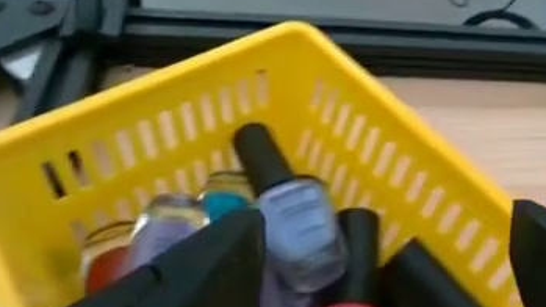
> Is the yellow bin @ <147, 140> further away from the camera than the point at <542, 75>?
nope
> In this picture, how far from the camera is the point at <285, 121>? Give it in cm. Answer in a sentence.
The point at <285, 121> appears at a camera distance of 18.9 centimeters.
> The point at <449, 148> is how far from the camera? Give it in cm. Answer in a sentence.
In camera coordinates, the point at <449, 148> has a depth of 14.0 centimeters.
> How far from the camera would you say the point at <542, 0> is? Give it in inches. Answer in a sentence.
The point at <542, 0> sits 72.9 inches from the camera.
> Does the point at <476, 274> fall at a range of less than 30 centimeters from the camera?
yep
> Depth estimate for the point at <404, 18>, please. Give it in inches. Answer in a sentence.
In this image, the depth of the point at <404, 18> is roughly 68.2 inches.
